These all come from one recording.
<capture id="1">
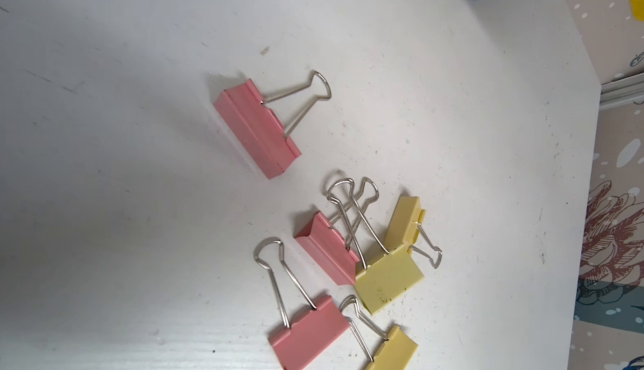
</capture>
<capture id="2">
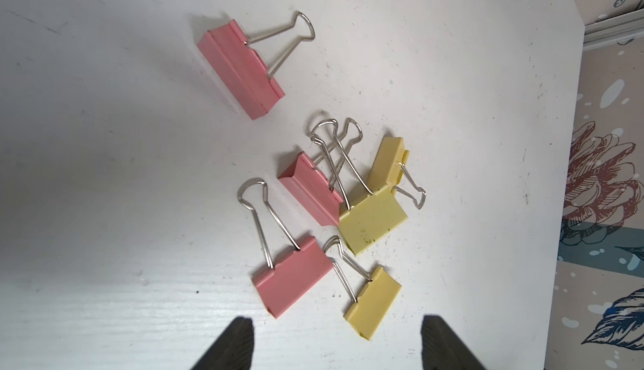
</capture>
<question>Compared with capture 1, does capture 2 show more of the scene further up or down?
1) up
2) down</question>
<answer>2)</answer>
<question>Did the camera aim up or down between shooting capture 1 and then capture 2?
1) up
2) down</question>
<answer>2)</answer>
